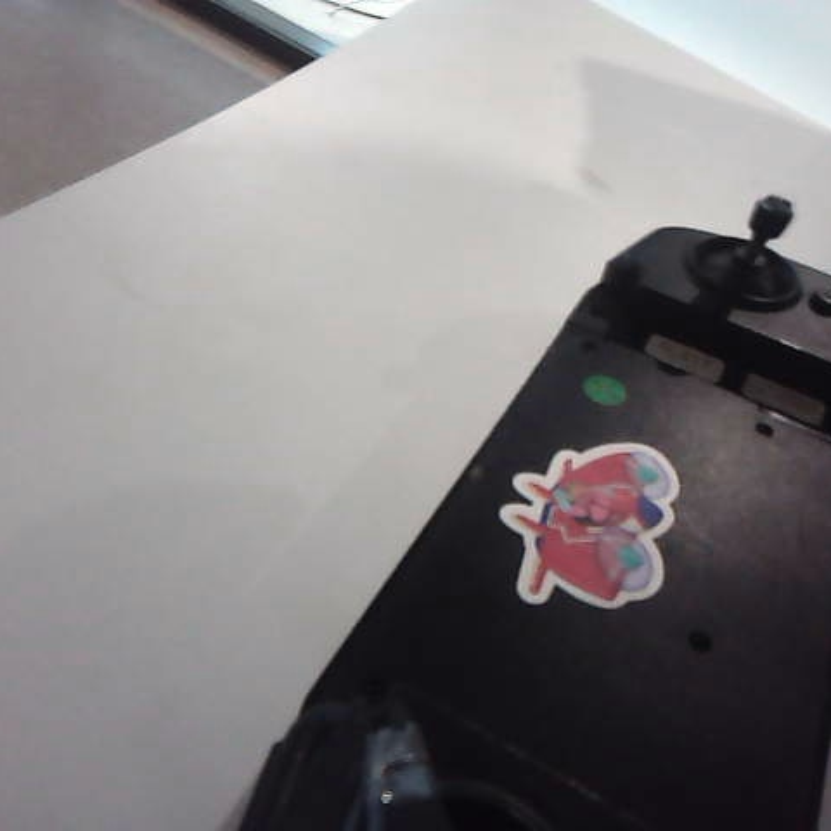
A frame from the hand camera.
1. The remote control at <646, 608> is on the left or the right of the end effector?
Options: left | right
right
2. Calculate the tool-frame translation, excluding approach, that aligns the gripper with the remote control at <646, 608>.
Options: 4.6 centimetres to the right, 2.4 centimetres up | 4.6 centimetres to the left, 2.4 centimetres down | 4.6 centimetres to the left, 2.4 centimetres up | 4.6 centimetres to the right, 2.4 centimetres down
4.6 centimetres to the right, 2.4 centimetres down
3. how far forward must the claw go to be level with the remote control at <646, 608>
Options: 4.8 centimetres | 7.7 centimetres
4.8 centimetres
